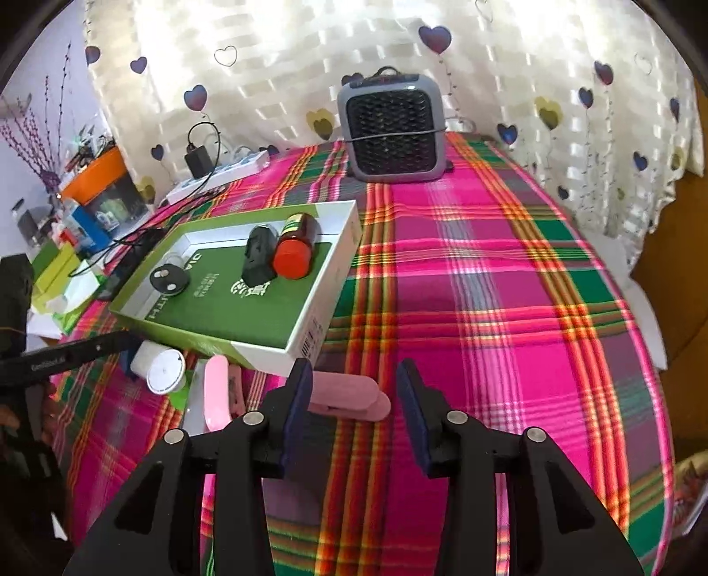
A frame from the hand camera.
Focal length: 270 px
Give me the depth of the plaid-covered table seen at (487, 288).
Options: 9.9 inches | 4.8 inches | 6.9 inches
6.9 inches

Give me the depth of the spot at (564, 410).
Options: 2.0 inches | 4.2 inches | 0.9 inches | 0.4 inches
4.2 inches

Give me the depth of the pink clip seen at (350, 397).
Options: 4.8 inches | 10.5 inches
4.8 inches

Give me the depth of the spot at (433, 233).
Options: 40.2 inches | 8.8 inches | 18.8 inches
8.8 inches

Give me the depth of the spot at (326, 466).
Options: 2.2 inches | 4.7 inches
4.7 inches

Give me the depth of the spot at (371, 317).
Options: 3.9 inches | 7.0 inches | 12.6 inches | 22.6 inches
7.0 inches

